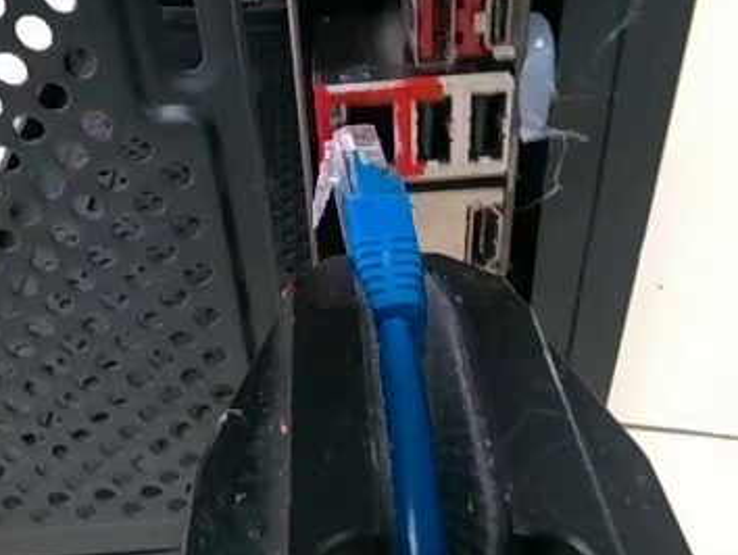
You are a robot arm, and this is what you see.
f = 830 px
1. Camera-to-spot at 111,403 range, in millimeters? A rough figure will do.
172 mm.
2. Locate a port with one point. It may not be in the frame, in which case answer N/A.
367,117
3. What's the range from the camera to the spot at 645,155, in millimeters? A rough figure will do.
150 mm.
